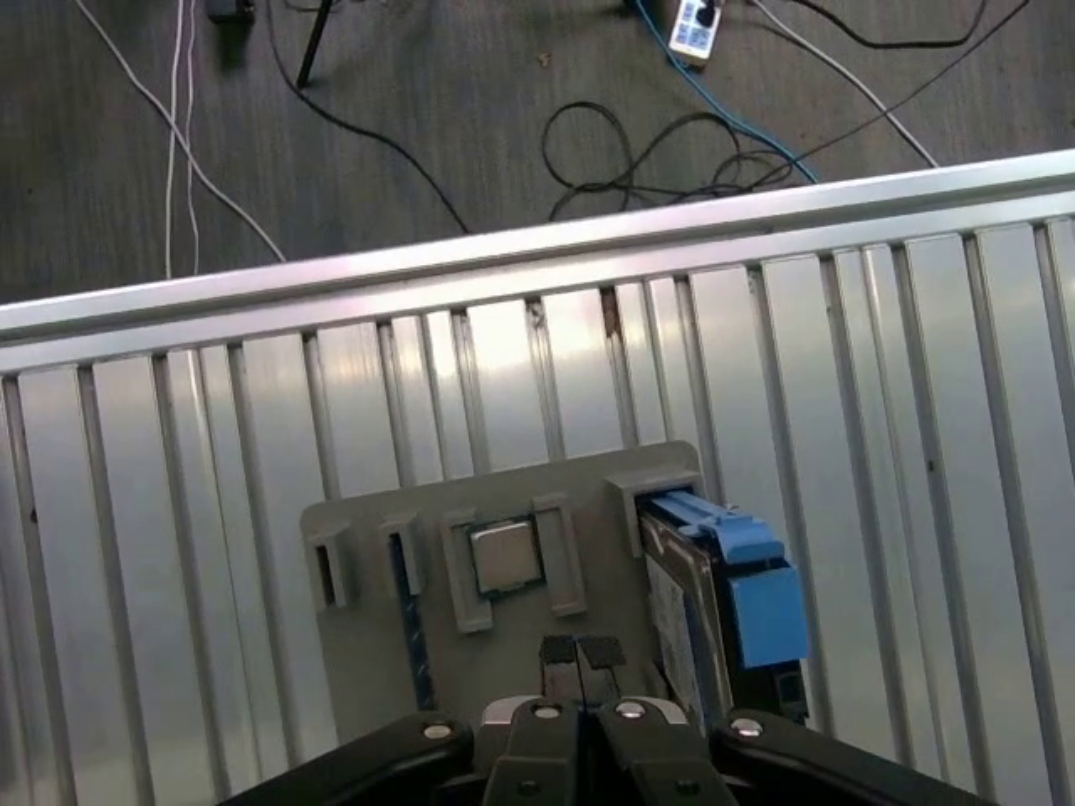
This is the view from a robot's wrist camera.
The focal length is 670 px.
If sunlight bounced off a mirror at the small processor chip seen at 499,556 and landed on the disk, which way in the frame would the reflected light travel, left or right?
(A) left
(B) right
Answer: (B)
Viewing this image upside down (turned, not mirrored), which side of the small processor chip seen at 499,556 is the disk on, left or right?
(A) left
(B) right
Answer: (A)
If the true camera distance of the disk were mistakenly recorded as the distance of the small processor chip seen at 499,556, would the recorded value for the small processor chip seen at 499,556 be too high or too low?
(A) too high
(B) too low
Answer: (B)
